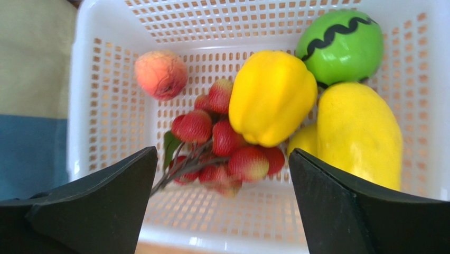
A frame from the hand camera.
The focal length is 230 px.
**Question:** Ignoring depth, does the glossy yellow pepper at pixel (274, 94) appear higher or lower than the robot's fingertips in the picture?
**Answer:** The glossy yellow pepper at pixel (274, 94) is higher in the picture.

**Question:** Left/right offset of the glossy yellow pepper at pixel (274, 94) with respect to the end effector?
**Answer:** Looks like 1.8 inches right.

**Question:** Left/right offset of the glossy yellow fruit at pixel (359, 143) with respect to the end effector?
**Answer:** Looks like 4.1 inches right.

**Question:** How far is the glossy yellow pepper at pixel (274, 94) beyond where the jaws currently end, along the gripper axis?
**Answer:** I'd say 2.5 inches.

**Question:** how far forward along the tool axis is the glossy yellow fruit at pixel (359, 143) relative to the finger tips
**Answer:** I'd say 0.7 inches.

